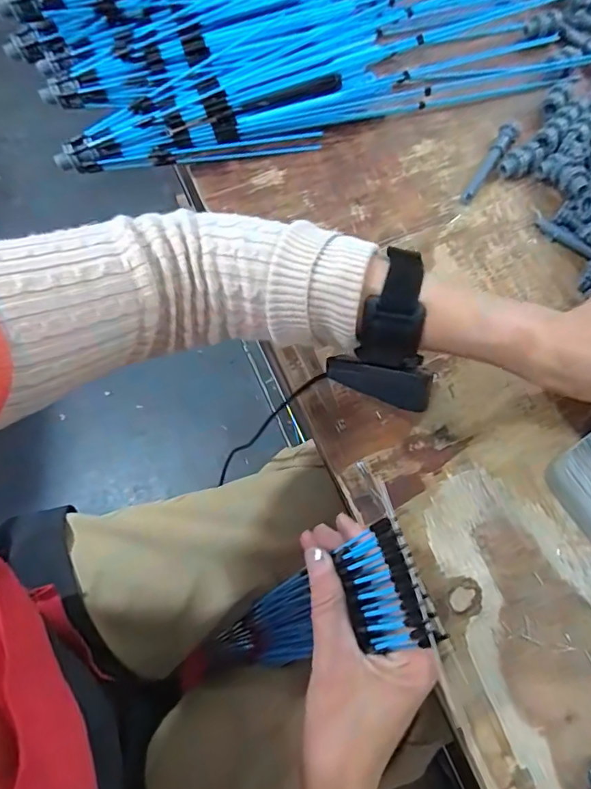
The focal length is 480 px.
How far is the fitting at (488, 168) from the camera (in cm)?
44.1
